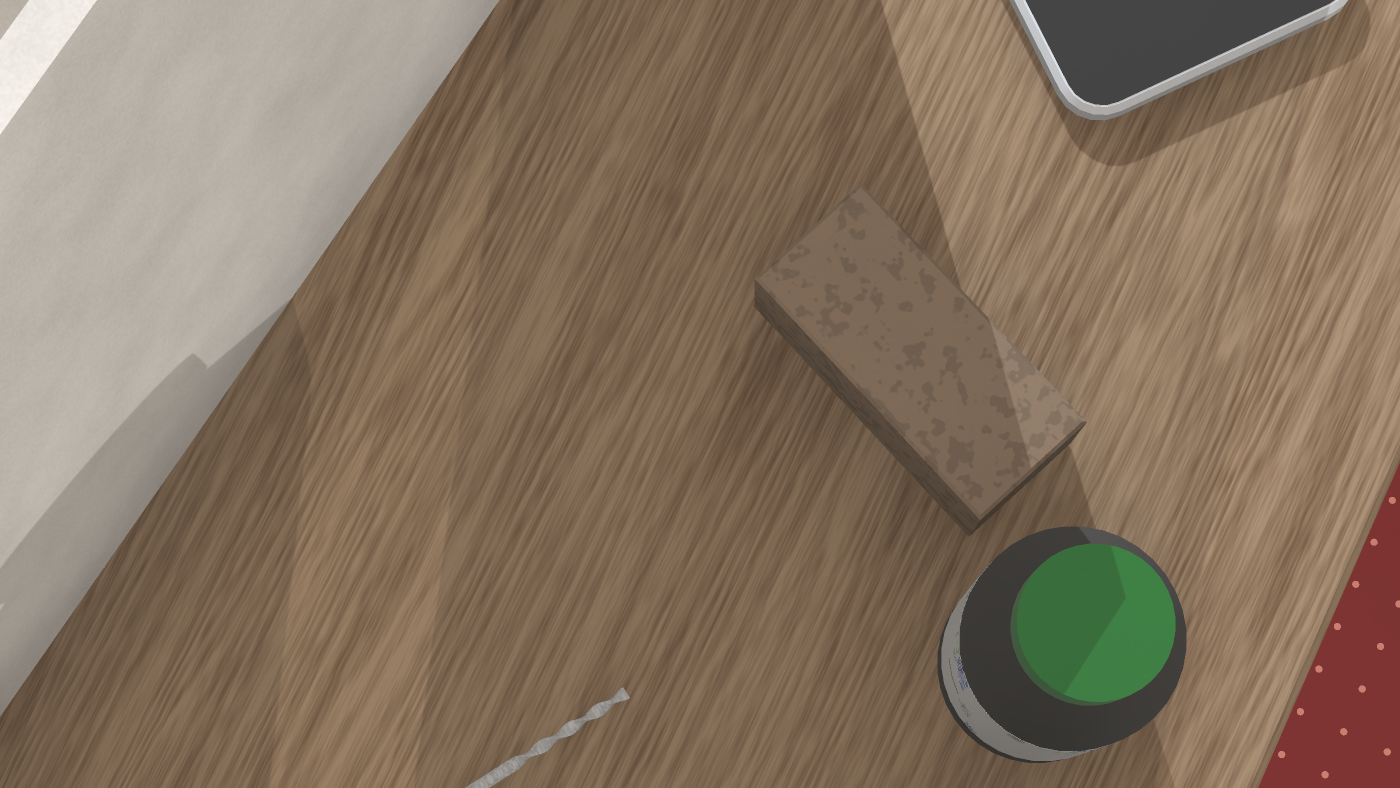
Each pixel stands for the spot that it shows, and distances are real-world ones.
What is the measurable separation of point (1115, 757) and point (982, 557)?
0.054 metres

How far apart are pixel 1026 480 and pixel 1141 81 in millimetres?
101

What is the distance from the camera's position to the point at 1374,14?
68.1cm

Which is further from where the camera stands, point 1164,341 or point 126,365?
point 1164,341

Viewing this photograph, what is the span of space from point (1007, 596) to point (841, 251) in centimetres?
10.7

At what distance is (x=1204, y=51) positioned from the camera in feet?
2.202

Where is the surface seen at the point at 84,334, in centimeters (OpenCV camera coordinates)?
(-11.8, -1.1, 55.1)

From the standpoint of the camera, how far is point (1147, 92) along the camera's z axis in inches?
26.40

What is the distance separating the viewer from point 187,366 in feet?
2.061

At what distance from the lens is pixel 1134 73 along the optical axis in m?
0.671

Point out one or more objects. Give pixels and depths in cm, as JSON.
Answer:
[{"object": "box", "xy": [915, 359], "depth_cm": 63.4}]

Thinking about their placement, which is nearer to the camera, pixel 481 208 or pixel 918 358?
pixel 918 358

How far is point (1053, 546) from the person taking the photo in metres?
0.570

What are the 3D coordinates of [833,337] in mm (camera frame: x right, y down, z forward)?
(30, -13, 635)

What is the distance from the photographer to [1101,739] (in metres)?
0.571

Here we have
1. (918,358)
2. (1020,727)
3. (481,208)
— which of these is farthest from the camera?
(481,208)

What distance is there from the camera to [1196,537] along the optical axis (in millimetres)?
661

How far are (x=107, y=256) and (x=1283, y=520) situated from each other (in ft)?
0.921
